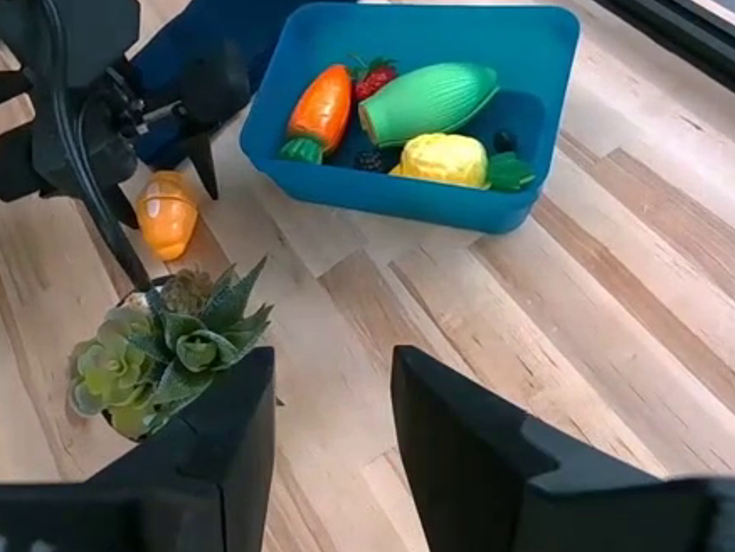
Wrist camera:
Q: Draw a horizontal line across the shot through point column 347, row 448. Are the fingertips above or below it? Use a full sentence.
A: The fingertips appear above point column 347, row 448 in the shot.
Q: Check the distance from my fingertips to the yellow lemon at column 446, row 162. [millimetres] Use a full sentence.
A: Right now, the yellow lemon at column 446, row 162 is 246 millimetres from the gripper tips.
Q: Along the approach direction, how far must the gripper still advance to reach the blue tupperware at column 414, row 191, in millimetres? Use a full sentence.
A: For the fingertips to be even with the blue tupperware at column 414, row 191, the arm must advance 220 millimetres.
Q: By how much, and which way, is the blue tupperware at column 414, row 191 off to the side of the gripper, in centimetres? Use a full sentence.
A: I need to move sideways to line up with the blue tupperware at column 414, row 191, and the move is 6.2 centimetres to the right.
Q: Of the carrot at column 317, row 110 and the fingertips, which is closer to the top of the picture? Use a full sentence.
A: The carrot at column 317, row 110 is nearer the top of the picture than the fingertips.
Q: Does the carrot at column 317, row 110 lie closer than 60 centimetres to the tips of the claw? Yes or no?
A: yes
